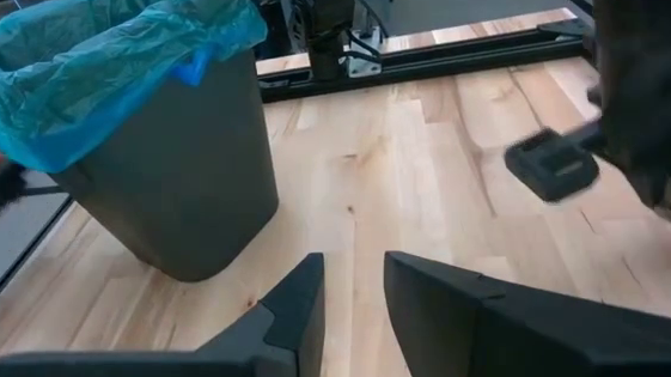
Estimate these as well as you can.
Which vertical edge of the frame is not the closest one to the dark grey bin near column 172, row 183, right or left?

right

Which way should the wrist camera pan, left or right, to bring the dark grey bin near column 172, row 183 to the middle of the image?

left

